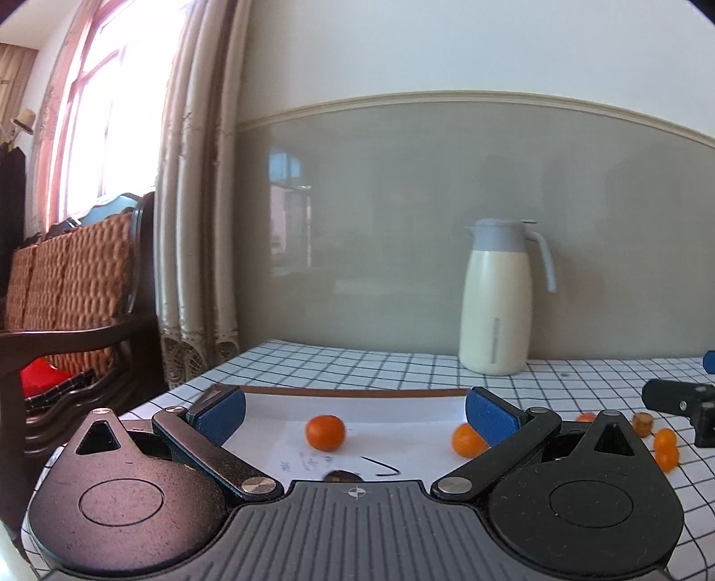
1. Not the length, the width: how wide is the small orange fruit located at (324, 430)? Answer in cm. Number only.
4.1
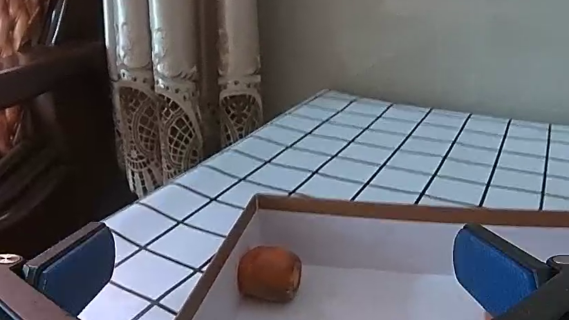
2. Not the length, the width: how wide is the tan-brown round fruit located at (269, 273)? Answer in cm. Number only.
3.3
